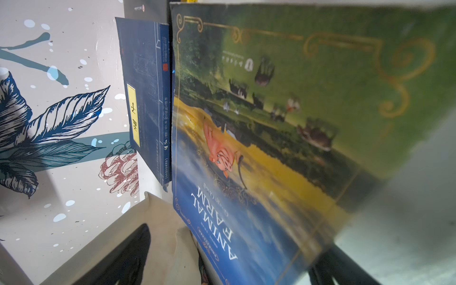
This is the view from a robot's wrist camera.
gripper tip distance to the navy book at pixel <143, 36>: 7.6 inches
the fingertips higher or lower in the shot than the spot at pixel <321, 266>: higher
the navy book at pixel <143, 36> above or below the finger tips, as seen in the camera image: above
